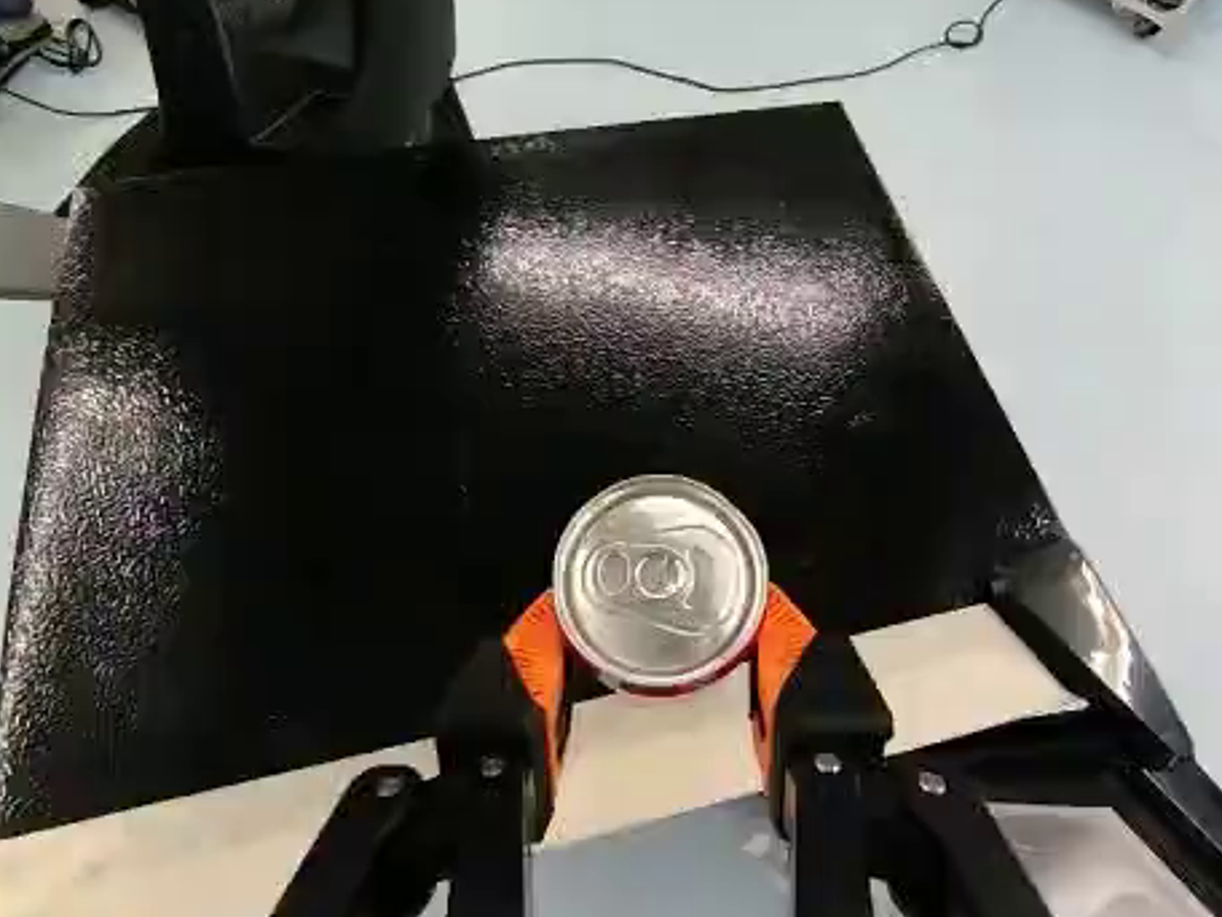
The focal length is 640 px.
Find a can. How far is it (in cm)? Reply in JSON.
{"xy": [663, 585], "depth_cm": 17.1}
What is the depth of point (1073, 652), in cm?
27.5
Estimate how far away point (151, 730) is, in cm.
25.5
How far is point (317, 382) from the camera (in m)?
0.324
